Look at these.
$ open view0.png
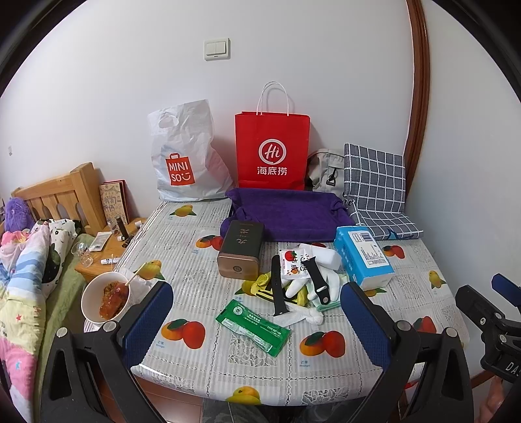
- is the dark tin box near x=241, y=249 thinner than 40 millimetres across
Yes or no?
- No
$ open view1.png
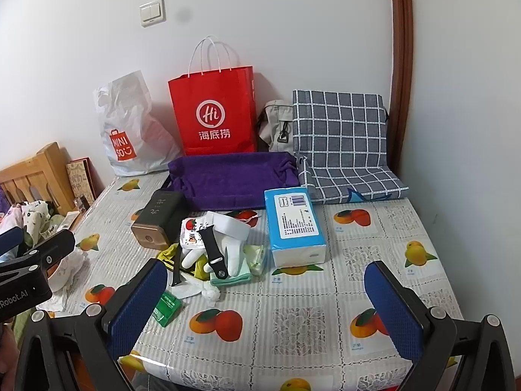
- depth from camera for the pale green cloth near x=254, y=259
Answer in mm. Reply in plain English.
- Approximately 378 millimetres.
